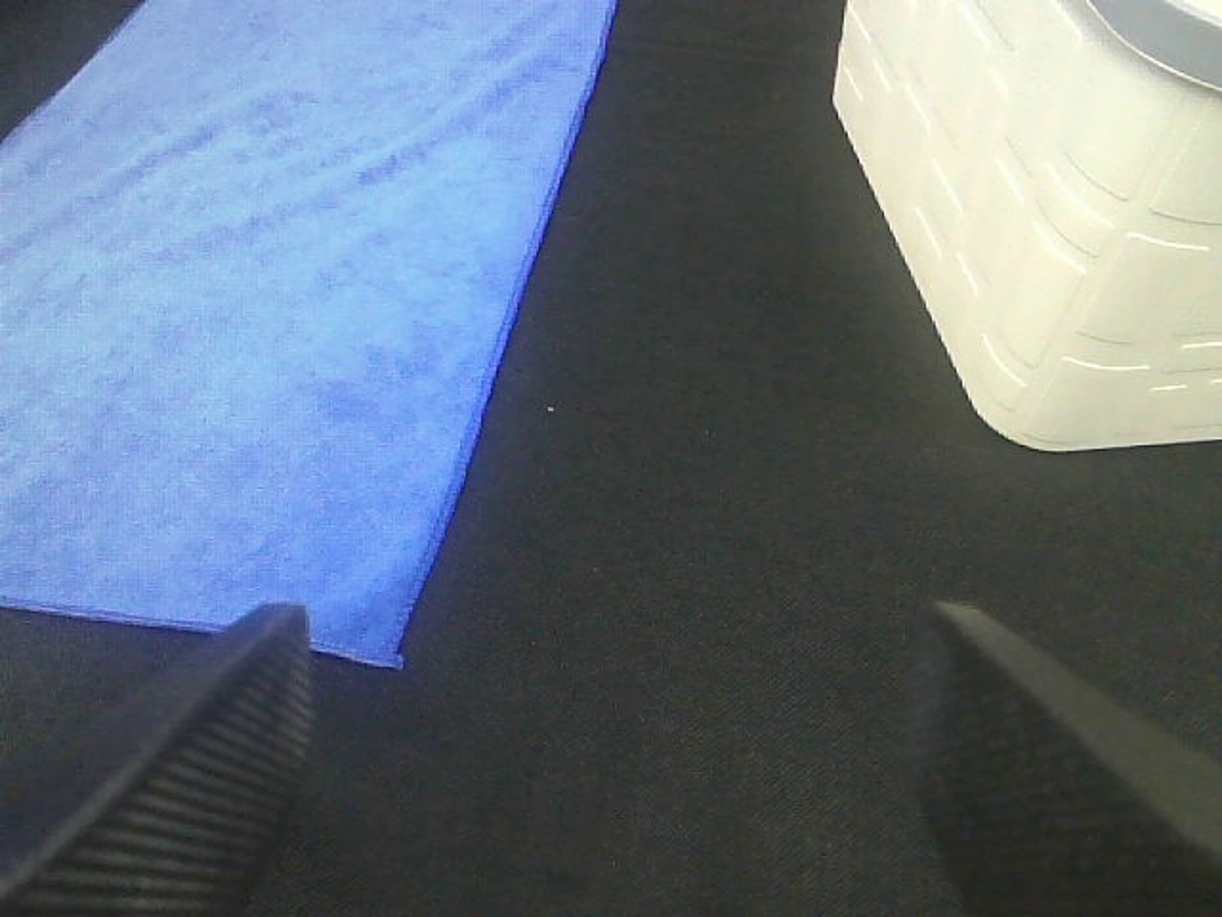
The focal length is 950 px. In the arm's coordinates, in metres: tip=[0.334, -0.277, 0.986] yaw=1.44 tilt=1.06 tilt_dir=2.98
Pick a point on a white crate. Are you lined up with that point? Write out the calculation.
White crate: pixel (1032, 230)
Where the gripper would land, going straight down: below the picture
Gap right in the picture ≈ 0.180 m
Gap up in the picture ≈ 0.252 m
Picture right, in the arm's axes = (cos(yaw), sin(yaw)) = (cos(1.44), sin(1.44)) = (0.130, 0.991)
Picture up, in the arm's axes = (-sin(yaw), cos(yaw)) = (-0.991, 0.130)
Move = gap right × picture right + gap up × picture up = 0.180 × (0.130, 0.991) + 0.252 × (-0.991, 0.130) = (-0.226, 0.211) m
Goal = tip + move = (0.334, -0.277) + (-0.226, 0.211) = (0.108, -0.066) m
Length of the move = √((-0.226)² + 0.211²) = 0.309 m
Lined up (within 0.02 m)? 0.309 ≥ 0.02, so no
